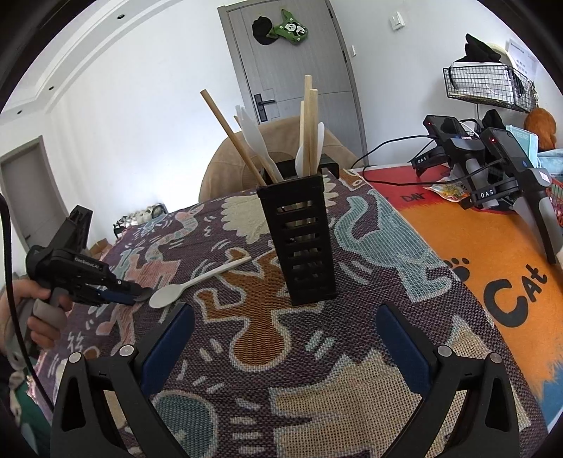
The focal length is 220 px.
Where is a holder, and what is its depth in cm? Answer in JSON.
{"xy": [294, 207], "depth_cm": 15.8}
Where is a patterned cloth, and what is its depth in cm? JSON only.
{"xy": [268, 377], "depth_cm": 15.0}
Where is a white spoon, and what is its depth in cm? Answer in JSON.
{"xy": [167, 295], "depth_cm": 25.5}
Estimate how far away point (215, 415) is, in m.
0.125
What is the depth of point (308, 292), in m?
0.201
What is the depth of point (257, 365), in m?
0.162
